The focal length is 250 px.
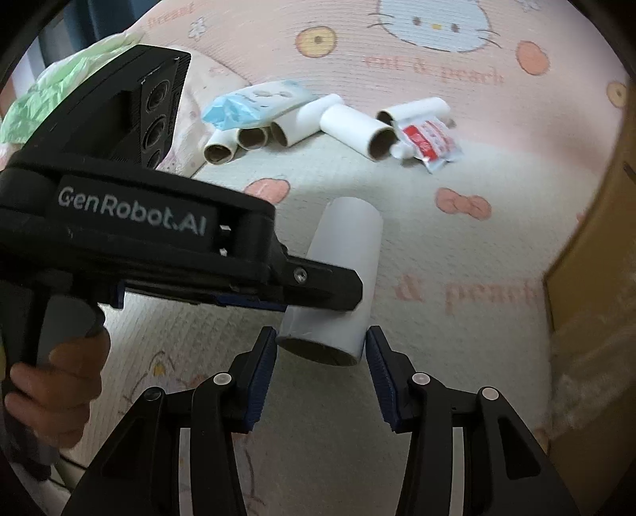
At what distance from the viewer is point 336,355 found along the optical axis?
0.378 ft

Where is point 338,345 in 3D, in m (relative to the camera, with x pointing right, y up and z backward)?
(0.009, -0.036, -0.107)

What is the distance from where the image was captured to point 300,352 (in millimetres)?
125

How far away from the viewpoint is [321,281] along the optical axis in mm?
96

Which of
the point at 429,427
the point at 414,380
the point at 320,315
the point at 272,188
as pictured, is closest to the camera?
the point at 429,427

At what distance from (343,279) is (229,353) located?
0.304 ft

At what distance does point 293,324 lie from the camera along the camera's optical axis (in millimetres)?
114

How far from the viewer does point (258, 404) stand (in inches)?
3.00

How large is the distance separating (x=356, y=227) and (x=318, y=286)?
0.224 feet

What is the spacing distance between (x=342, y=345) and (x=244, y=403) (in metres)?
0.054

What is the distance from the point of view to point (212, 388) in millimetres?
71

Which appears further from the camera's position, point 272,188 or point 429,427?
point 272,188

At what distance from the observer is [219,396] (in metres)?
0.068

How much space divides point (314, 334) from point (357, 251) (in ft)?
0.183

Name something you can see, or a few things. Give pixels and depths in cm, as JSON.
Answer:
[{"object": "white tube", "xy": [346, 237], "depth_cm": 14.5}]

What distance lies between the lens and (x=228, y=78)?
0.305 metres

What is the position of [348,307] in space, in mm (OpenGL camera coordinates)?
(14, -18, -109)
